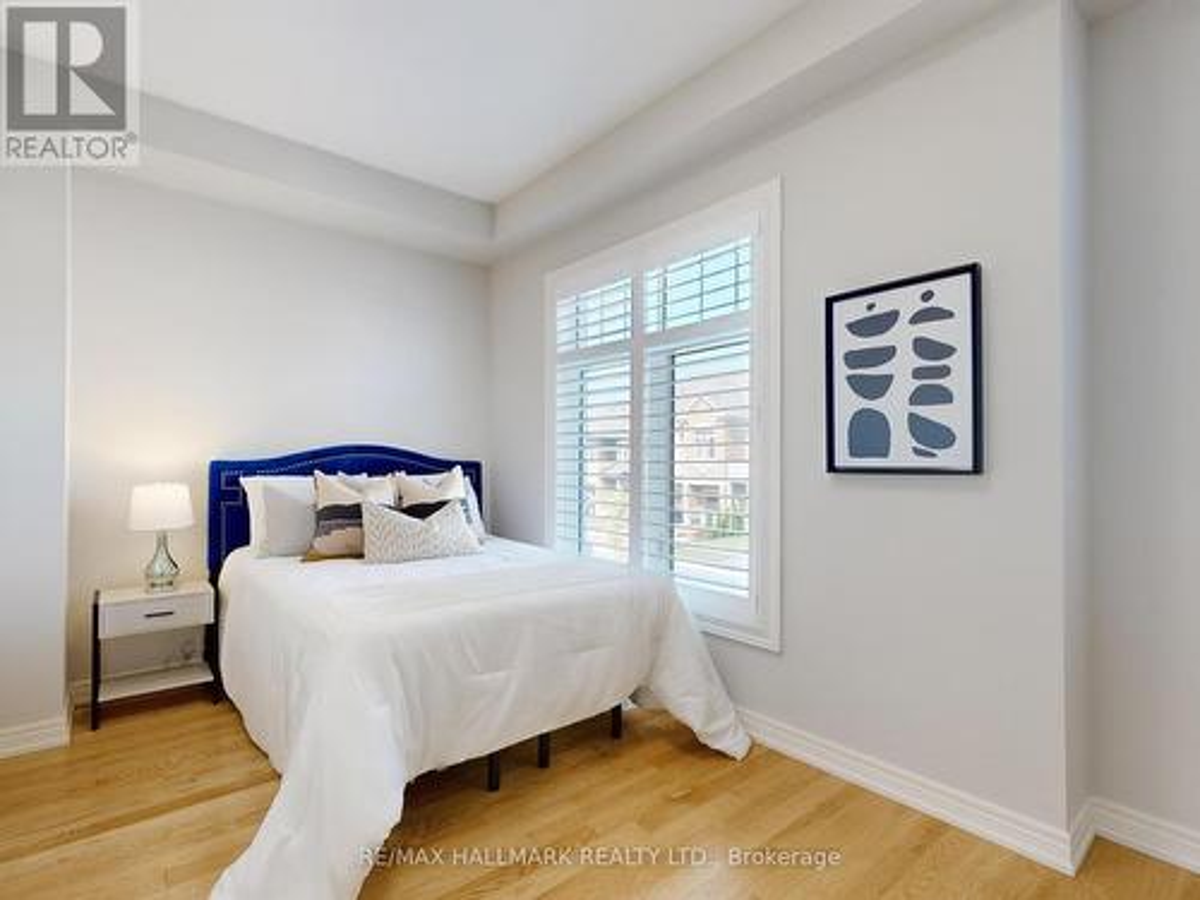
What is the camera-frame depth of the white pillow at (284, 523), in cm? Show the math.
Opposite edges: (287, 483), (287, 556)
Real span across the line of sight ≈ 35.5 cm
Apparent span = 556 − 483 = 73 px
Focal length ≈ 620 px
Depth = focal length × real span / apparent span = 620 × 35.5 / 73 = 301.5 cm
